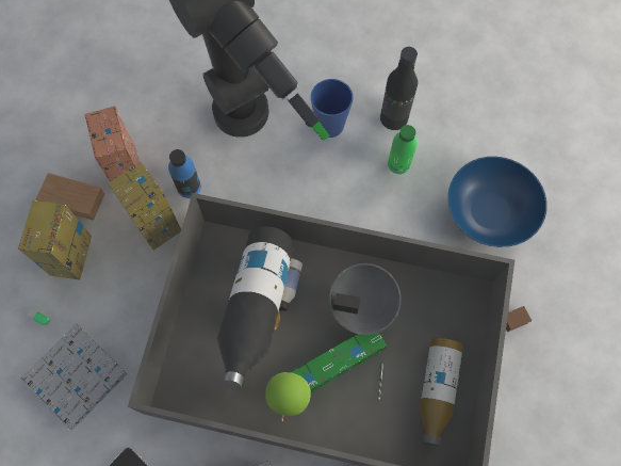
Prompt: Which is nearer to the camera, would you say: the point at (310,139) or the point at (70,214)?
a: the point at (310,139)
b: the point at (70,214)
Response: b

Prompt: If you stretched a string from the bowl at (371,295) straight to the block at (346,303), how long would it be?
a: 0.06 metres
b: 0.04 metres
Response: a

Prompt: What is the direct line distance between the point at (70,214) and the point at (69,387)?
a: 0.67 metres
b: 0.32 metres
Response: b

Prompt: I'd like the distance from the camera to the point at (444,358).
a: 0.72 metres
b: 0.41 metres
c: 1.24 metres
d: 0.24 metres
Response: c

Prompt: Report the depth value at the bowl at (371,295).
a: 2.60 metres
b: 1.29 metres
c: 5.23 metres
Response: b

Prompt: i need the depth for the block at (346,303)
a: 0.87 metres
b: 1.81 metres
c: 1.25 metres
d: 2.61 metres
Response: c

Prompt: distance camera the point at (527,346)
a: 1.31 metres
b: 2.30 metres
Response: a

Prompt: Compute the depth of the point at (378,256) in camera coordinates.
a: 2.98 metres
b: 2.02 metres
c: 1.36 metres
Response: c

